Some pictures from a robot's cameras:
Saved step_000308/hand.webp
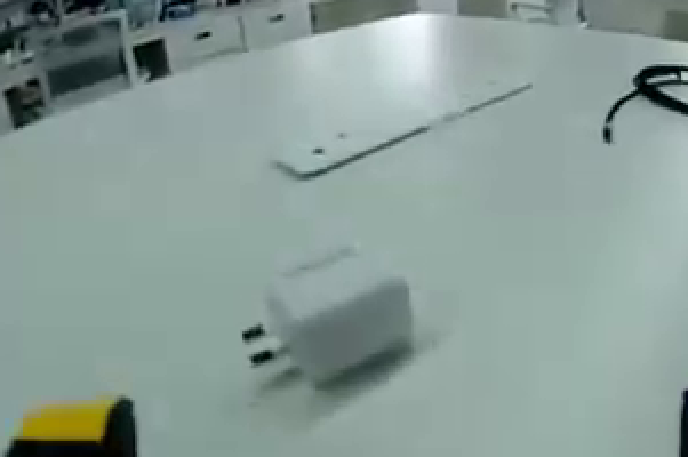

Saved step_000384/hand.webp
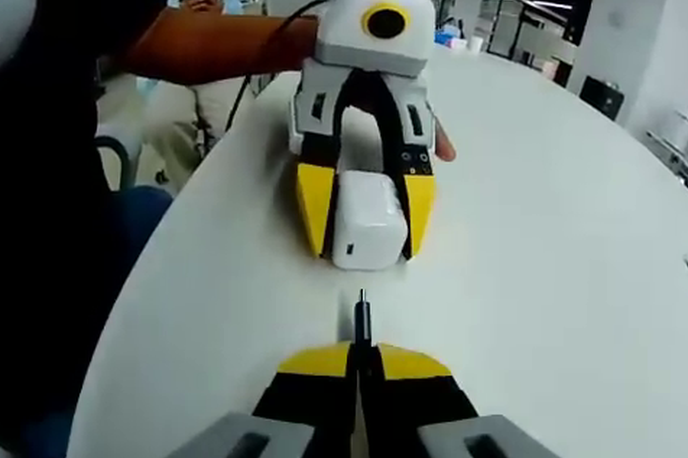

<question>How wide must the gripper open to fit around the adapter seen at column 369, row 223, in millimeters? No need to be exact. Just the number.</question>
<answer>37</answer>
